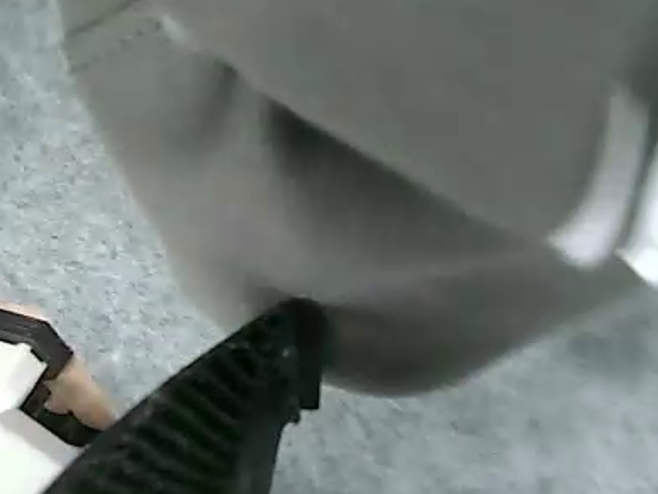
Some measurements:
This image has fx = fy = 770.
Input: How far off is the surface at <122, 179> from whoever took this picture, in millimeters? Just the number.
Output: 172
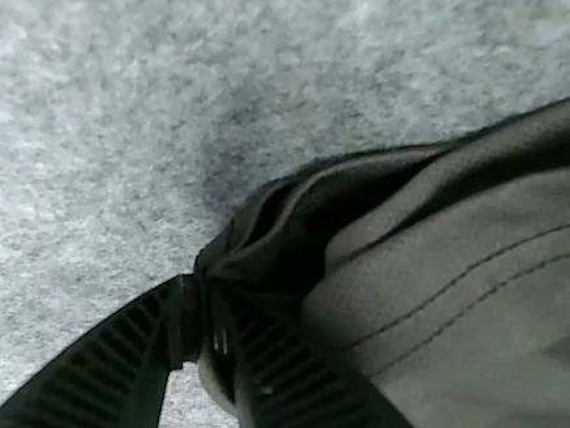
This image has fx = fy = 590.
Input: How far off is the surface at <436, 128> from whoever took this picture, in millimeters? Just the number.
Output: 117
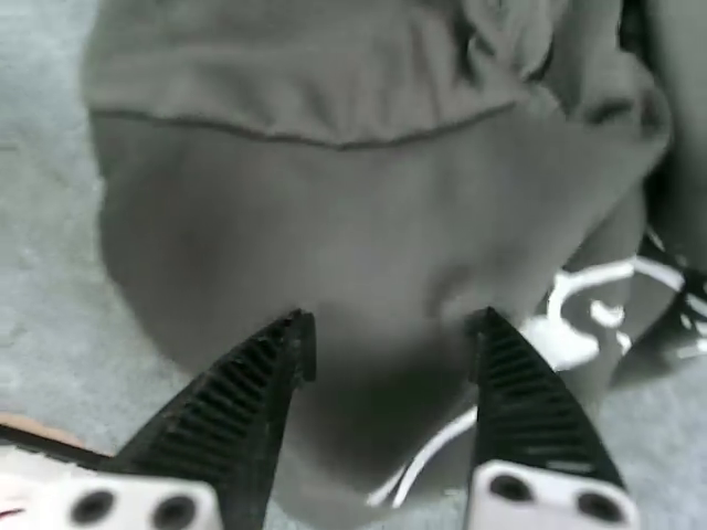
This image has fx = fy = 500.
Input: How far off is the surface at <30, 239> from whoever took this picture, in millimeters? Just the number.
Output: 183
